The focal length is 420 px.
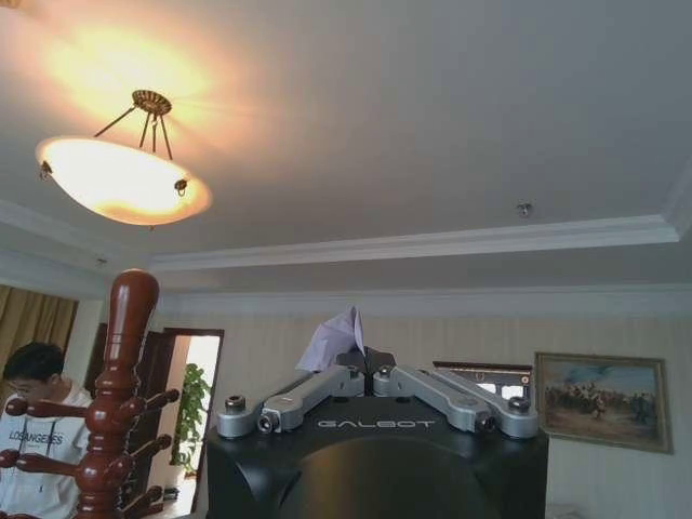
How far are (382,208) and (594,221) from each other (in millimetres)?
1200

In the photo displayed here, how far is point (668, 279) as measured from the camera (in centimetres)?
287.7

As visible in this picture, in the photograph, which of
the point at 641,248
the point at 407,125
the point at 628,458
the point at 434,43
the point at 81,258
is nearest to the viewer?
the point at 434,43

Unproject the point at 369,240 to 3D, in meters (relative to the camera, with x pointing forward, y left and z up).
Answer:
(3.008, -0.201, 0.157)

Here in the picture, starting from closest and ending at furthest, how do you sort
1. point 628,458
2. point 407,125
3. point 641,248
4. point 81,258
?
point 407,125 → point 641,248 → point 628,458 → point 81,258

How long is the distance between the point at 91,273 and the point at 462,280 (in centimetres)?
371.4

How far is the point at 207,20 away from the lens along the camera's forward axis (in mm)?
1264

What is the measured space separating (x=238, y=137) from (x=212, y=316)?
3.35 metres

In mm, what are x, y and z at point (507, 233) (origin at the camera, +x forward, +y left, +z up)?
(2594, -1024, 183)

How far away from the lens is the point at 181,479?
556.9 cm

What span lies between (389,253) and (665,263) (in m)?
1.69

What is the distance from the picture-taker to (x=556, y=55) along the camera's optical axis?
1.28 metres

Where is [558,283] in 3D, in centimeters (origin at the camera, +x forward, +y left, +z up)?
(319.9, -165.2, -16.0)

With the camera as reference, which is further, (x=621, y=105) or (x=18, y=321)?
(x=18, y=321)

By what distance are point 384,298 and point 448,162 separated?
2.18 meters

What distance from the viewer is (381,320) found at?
3908 millimetres

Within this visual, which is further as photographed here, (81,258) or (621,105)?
(81,258)

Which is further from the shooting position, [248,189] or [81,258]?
[81,258]

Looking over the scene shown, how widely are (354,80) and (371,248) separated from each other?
1624 millimetres

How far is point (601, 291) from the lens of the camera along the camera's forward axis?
3178 mm

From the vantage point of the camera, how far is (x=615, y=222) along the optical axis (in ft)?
7.68

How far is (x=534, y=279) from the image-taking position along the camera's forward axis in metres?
3.16

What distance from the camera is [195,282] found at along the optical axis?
14.242 feet
